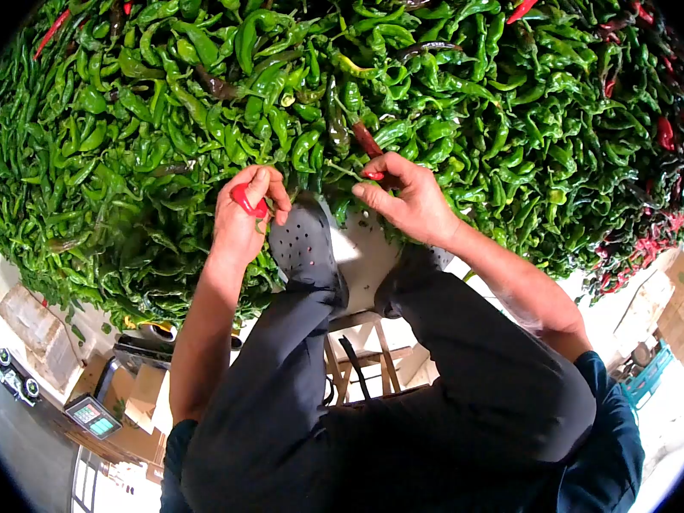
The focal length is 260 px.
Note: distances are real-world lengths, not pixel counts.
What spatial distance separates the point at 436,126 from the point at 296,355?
38.5 centimetres

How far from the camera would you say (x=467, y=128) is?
1.296ft

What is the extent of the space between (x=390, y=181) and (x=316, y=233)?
0.580 ft

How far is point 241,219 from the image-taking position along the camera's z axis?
0.915 ft

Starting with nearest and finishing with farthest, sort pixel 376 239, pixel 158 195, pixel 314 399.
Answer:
1. pixel 314 399
2. pixel 158 195
3. pixel 376 239

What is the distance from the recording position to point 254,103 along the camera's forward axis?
282mm

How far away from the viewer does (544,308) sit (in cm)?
25.6

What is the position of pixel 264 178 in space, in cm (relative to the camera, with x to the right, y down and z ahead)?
(-9.0, -9.1, 28.5)

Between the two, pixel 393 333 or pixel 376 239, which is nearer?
pixel 376 239

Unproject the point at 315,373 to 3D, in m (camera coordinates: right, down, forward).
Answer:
(-0.030, 0.134, 0.277)

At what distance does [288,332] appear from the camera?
0.30m

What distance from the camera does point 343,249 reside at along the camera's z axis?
530 millimetres

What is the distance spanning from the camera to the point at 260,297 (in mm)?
545

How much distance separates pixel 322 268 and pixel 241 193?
234 millimetres

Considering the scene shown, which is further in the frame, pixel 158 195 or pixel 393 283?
pixel 393 283

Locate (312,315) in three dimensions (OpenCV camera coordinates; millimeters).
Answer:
(-40, 80, 346)

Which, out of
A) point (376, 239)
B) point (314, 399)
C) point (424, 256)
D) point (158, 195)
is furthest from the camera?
point (376, 239)

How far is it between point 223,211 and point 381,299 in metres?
0.39

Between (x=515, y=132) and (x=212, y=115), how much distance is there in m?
0.48

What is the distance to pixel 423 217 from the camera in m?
0.28

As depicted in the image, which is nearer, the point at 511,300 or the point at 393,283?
the point at 511,300

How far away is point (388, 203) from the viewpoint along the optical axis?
0.28 metres

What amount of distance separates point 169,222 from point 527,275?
57.3cm
